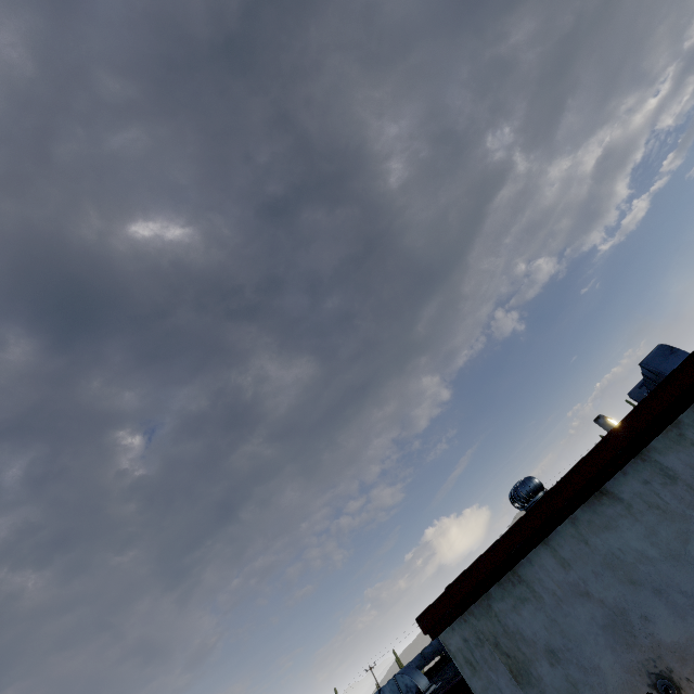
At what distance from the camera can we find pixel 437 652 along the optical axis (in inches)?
467

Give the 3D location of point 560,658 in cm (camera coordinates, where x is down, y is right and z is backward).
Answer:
(289, 198, -322)

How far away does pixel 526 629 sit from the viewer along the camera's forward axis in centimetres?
343

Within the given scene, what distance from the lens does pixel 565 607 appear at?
3.26 meters

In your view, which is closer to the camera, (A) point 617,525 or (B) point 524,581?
(A) point 617,525

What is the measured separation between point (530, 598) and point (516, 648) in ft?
1.72

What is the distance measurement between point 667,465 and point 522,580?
1.75m

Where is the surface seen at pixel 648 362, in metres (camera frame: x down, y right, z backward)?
(0.24, 4.51, -5.19)

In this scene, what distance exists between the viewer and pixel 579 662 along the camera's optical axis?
312 centimetres

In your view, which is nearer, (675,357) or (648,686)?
(648,686)

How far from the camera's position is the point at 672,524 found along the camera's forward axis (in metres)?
2.90

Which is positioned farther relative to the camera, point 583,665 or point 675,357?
point 675,357

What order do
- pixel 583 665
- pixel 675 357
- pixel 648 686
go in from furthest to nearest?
pixel 675 357
pixel 583 665
pixel 648 686

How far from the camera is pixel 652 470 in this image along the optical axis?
3.04 m

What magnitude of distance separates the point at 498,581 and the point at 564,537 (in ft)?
2.76

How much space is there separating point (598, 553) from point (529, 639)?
111 centimetres

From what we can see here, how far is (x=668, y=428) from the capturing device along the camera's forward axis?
3025mm

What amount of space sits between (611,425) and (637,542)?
16.6m

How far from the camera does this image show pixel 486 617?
12.0 ft

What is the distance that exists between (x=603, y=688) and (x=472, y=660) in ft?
3.89

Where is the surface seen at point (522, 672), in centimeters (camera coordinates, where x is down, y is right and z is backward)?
(318, 171, -338)

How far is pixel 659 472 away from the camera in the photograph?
301 centimetres

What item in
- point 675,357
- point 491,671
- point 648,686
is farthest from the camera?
point 675,357
